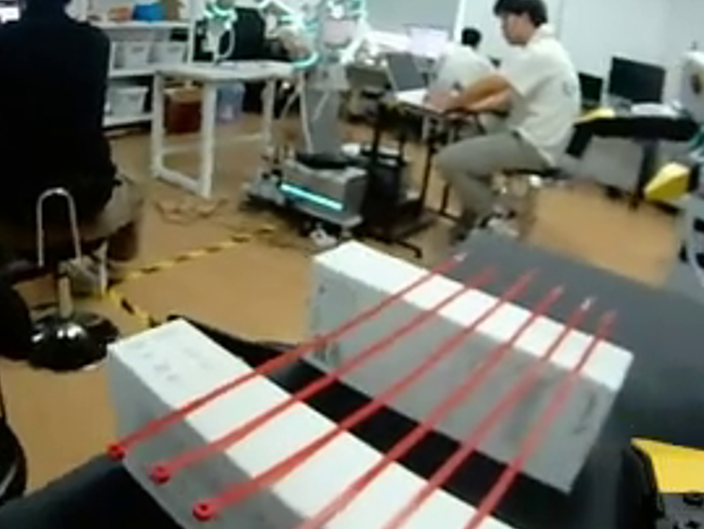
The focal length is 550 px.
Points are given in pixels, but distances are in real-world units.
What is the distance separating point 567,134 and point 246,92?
13.817 feet

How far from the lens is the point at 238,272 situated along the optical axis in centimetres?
240.1

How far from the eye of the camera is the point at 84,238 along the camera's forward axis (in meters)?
1.429

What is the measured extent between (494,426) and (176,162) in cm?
374.2

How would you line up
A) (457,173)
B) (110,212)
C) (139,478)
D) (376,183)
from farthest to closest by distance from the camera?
(376,183), (457,173), (110,212), (139,478)

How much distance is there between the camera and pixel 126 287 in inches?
83.33

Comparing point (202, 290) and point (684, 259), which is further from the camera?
point (202, 290)

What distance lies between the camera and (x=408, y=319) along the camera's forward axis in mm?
443

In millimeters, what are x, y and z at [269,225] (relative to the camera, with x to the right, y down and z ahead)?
(-439, -208, 2933)

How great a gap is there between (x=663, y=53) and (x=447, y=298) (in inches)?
199.54

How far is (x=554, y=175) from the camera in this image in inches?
93.52

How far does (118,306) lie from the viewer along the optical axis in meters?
1.989

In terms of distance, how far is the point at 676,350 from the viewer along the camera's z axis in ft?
2.062

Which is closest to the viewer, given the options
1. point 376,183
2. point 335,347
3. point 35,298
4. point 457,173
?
point 335,347

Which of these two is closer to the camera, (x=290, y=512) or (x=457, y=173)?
(x=290, y=512)

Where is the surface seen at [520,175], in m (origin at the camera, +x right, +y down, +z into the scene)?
(0.804, -0.409, 2.524)

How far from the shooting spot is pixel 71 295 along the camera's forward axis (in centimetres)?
198.9

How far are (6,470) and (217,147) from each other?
3.839 m

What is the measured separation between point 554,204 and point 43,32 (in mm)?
3616

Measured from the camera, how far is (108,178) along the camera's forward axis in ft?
4.787

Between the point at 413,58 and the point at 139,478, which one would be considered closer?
the point at 139,478

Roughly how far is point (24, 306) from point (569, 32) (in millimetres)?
5249

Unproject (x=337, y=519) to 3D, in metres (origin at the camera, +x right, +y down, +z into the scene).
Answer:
(-0.005, 0.117, 0.233)
